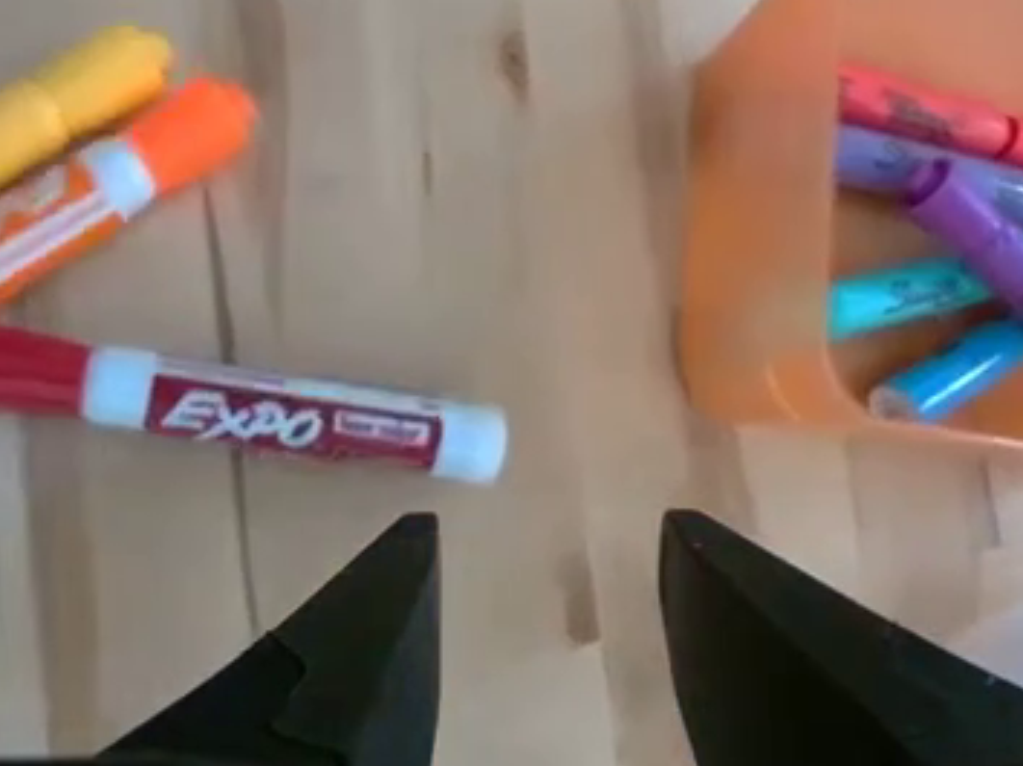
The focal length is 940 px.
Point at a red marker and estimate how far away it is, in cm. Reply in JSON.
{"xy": [13, 368], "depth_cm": 18.8}
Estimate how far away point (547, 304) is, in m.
0.247
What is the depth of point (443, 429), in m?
0.217
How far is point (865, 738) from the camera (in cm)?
6.6
